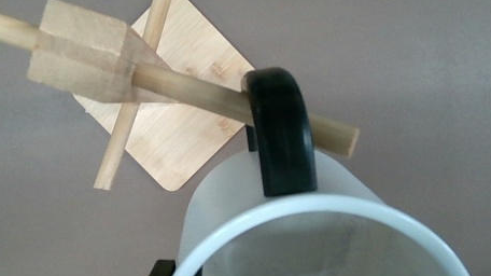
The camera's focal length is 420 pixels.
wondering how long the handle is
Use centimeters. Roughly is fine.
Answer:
Roughly 4 centimeters.
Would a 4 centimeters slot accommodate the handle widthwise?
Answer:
Yes.
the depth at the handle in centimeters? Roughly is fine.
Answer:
Roughly 12 centimeters.
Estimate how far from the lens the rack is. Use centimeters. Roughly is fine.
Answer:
Roughly 13 centimeters.
